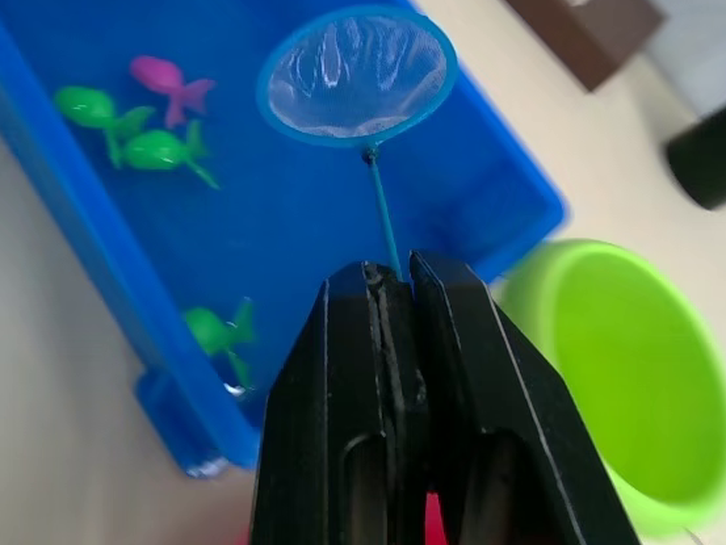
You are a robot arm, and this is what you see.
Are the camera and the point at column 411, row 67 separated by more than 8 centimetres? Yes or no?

Yes

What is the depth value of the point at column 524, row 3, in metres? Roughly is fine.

Roughly 0.46 metres from the viewpoint.

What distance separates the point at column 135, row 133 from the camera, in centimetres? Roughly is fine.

Roughly 22 centimetres.

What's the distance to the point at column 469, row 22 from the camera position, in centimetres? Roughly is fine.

Close to 43 centimetres.

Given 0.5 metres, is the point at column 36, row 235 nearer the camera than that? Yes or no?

Yes

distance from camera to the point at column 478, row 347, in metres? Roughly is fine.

I'd estimate 0.06 metres.

